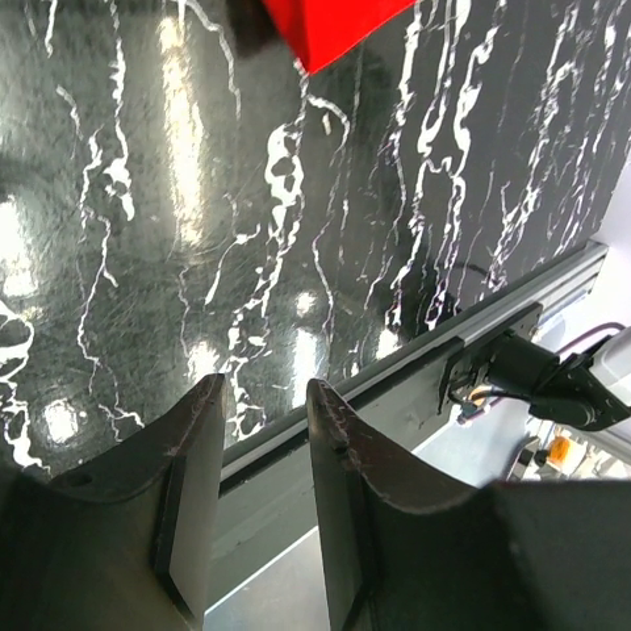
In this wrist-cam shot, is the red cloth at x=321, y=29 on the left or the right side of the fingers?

right

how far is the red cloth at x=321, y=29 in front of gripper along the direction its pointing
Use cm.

Roughly 15.3 cm.

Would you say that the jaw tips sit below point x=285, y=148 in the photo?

Yes.

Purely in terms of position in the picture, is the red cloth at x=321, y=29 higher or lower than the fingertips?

Higher.

